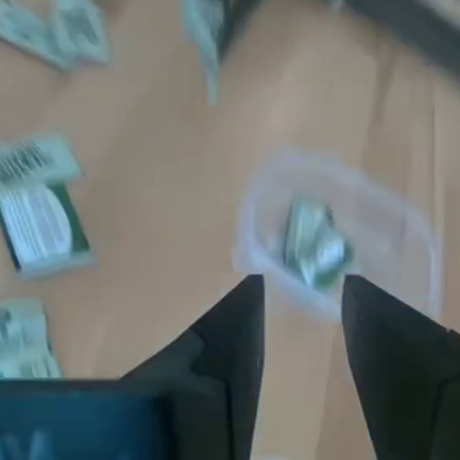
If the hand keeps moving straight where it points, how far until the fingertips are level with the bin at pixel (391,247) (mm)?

232

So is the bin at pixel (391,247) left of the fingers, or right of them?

right

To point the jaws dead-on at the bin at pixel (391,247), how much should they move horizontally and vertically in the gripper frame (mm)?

right by 95 / down by 78

